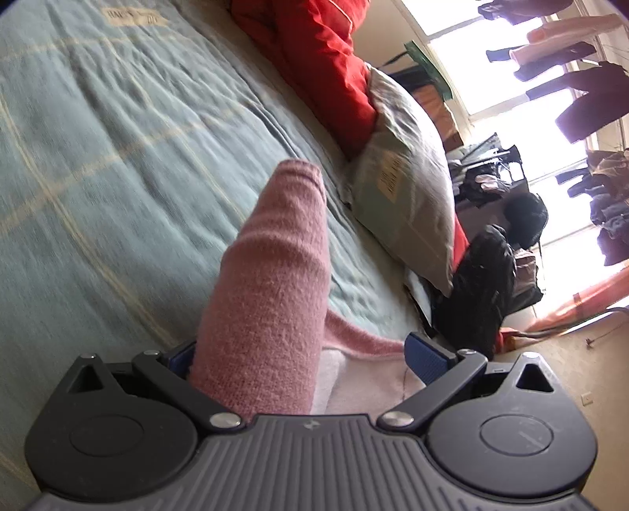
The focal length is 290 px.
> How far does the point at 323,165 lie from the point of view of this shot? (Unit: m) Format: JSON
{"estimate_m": 0.525}
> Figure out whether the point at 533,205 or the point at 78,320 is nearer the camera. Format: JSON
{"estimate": "point at 78,320"}
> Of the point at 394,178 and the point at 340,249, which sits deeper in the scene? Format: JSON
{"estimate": "point at 394,178"}
